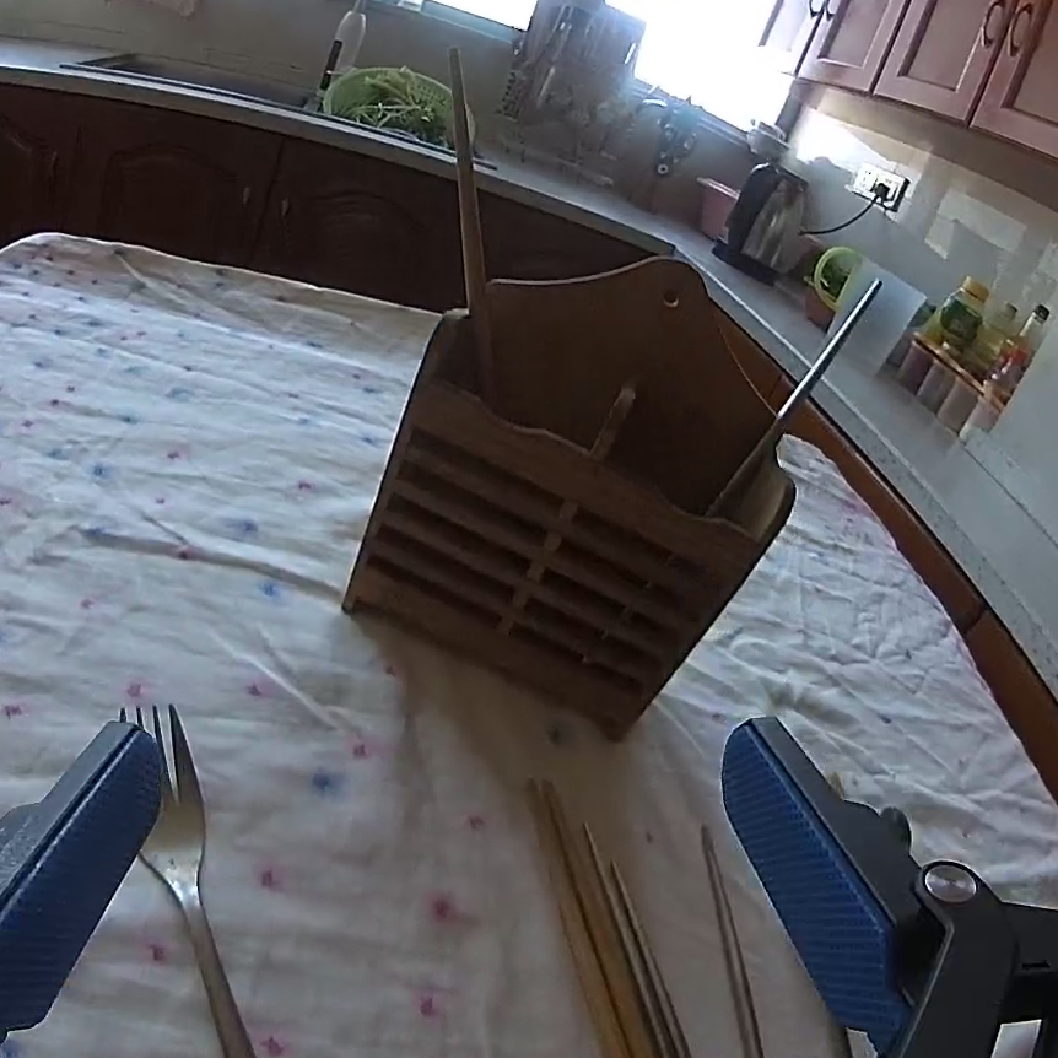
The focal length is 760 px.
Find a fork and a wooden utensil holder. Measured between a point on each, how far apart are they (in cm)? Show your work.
Fork: pixel (174, 849), depth ≈ 21.6 cm
Wooden utensil holder: pixel (543, 528), depth ≈ 28.9 cm
Difference in the image plane ≈ 16.1 cm
Depth difference = 28.9 - 21.6 = 7.3 cm
Straight-line distance = √(difference in the image plane² + depth difference²) = √(16.1² + 7.3²) = 17.7 cm
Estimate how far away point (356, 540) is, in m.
0.374
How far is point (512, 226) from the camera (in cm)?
124.9
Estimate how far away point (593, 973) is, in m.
0.225
